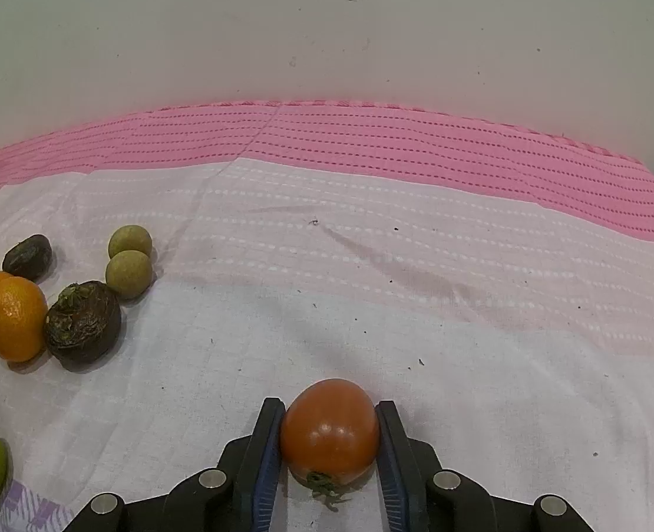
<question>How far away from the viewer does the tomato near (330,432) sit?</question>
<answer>roughly 0.090 meters</answer>
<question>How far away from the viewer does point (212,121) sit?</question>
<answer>roughly 0.327 meters</answer>
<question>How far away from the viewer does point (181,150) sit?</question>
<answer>roughly 0.283 meters</answer>
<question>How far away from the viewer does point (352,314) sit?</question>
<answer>roughly 0.152 meters</answer>
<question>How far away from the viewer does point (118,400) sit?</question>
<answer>roughly 0.118 meters</answer>
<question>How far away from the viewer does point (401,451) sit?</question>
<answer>roughly 0.084 meters</answer>
